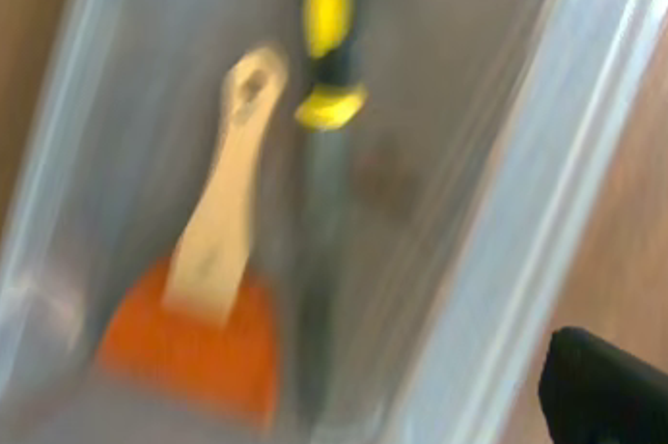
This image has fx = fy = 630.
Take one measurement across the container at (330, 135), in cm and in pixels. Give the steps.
Physical size ≈ 28.8 cm
Edges: (56, 57), (589, 210)
Size in the image = √((589 - 56)² + (210 - 57)²) = 555 px
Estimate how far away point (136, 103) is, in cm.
34.5
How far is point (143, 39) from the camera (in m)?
0.343
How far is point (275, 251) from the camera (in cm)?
33.1
